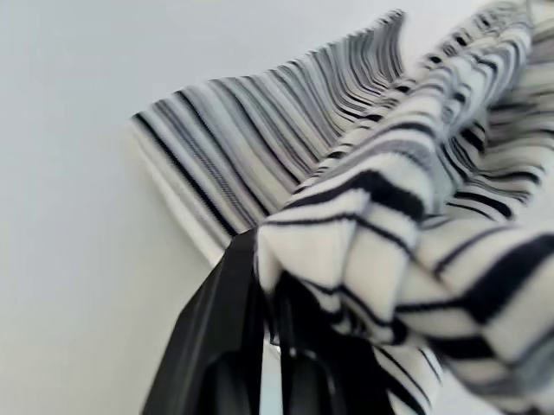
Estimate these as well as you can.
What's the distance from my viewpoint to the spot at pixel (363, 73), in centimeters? 20.2 centimeters
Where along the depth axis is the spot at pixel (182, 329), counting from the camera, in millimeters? 57 millimeters
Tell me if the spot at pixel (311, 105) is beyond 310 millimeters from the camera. no
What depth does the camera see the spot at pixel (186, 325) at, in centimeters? 5.7 centimeters
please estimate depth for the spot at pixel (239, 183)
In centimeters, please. 11.6 centimeters
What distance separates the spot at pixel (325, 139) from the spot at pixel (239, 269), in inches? 4.6 inches
